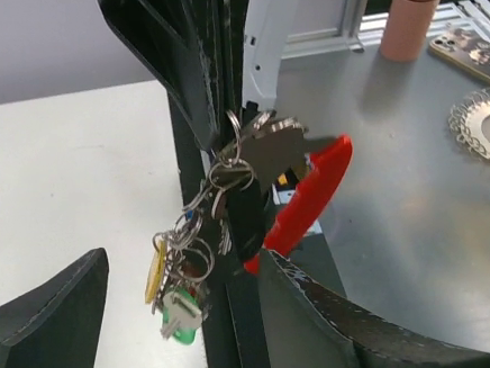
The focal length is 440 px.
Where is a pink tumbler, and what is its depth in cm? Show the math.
Location: (414, 9)
Edges: (391, 4), (432, 17)
Apparent size = √((432 − 391)² + (17 − 4)²) = 43 px
Actual size ≈ 6.4 cm
Distance = focal length × actual size ÷ apparent size = 440 × 6.4 ÷ 43 = 65.5 cm
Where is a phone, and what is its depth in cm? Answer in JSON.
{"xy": [480, 50], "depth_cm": 70.0}
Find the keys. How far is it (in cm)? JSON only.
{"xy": [201, 247], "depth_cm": 19.0}
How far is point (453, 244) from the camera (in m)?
0.52
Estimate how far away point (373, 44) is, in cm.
75.0
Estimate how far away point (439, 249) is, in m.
0.52
